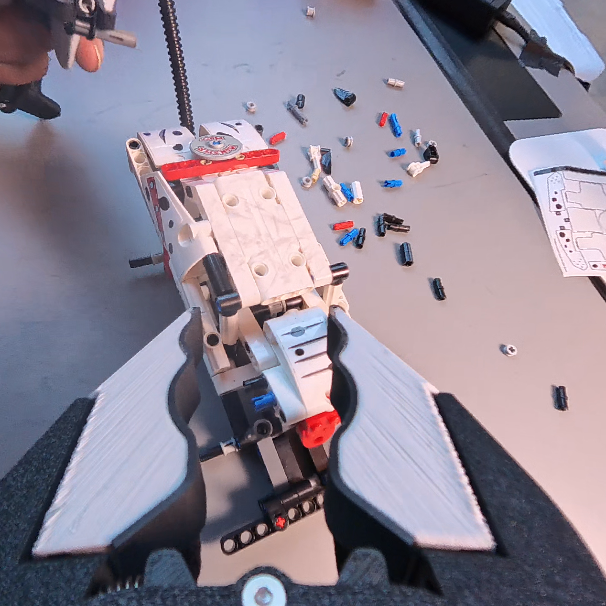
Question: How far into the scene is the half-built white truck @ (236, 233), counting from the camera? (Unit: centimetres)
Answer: approx. 15.8 centimetres

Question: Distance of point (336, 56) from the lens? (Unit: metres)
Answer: approx. 0.400 metres

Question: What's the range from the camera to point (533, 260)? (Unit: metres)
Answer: approx. 0.326 metres

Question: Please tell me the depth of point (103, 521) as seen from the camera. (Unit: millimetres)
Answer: approx. 58 millimetres

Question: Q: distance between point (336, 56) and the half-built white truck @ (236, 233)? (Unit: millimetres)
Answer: approx. 319 millimetres

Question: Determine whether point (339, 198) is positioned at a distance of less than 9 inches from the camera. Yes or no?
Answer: no

